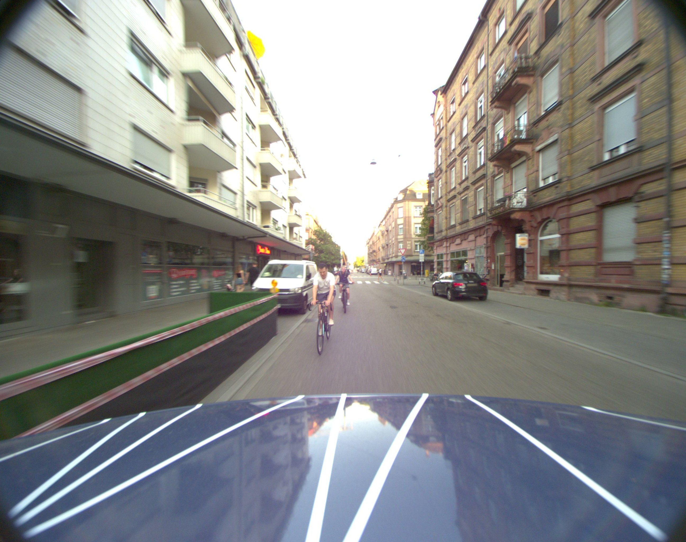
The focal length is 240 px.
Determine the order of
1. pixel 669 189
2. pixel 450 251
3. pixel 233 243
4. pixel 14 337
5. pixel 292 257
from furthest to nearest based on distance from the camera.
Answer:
1. pixel 292 257
2. pixel 450 251
3. pixel 233 243
4. pixel 669 189
5. pixel 14 337

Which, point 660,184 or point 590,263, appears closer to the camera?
point 660,184

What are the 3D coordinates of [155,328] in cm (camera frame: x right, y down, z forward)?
(-518, 149, 661)

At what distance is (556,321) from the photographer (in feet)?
24.4

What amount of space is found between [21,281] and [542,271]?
60.3 feet

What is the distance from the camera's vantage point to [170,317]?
26.4 ft

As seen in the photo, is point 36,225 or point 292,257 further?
point 292,257

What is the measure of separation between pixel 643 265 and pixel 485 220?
9774mm

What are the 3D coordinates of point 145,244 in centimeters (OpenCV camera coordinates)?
(-672, -98, 813)

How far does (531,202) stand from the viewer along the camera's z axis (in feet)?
40.6

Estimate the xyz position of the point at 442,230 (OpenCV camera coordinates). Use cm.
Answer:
(1015, -453, 2502)

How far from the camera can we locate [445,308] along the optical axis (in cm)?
1015

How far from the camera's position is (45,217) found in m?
5.51

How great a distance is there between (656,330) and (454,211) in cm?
1767

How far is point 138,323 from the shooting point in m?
7.02

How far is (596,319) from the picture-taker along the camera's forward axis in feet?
24.6

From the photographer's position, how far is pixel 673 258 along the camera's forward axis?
7.04m

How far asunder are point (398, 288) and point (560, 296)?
37.8ft

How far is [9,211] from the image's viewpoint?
493 centimetres

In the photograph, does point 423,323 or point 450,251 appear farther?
point 450,251

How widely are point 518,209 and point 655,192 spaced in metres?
4.82

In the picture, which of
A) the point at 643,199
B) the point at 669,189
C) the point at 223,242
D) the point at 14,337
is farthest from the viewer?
the point at 223,242

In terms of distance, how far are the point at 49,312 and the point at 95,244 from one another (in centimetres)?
196
